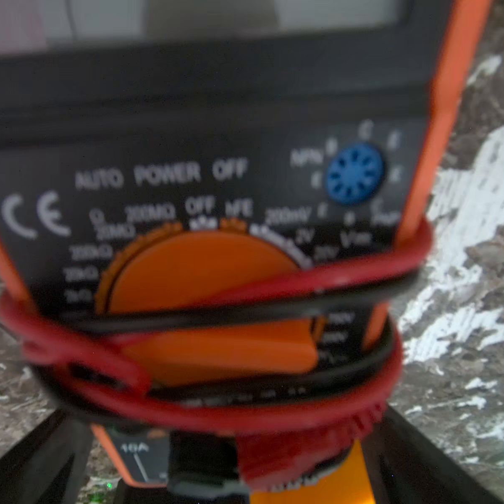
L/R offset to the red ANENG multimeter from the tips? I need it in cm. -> The left/right displacement of the red ANENG multimeter relative to the tool tip is 0.6cm to the left.
